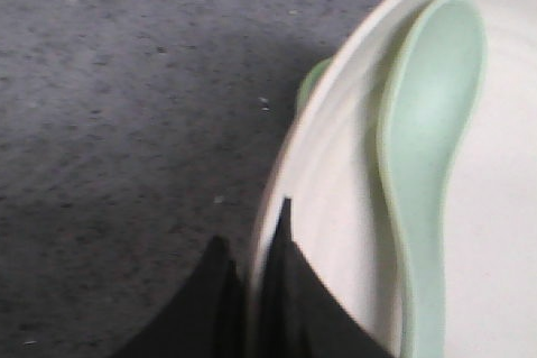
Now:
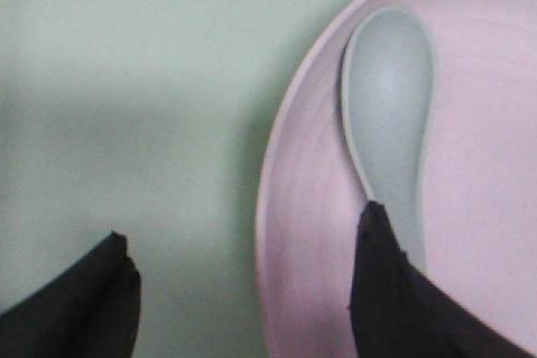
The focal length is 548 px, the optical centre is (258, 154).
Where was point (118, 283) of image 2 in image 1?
on the gripper
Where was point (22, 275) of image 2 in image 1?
hidden
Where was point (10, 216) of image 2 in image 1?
hidden
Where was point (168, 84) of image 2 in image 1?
hidden
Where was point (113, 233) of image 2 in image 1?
on the gripper
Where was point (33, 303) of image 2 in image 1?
on the gripper
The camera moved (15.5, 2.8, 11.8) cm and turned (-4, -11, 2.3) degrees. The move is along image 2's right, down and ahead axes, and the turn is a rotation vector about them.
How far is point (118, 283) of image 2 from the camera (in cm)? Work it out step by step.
In image 1: it moves with the camera, so can't triangulate
Estimated depth: about 10.5 cm
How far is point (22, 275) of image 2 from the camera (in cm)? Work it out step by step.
In image 1: hidden, so can't triangulate
Estimated depth: about 15.4 cm
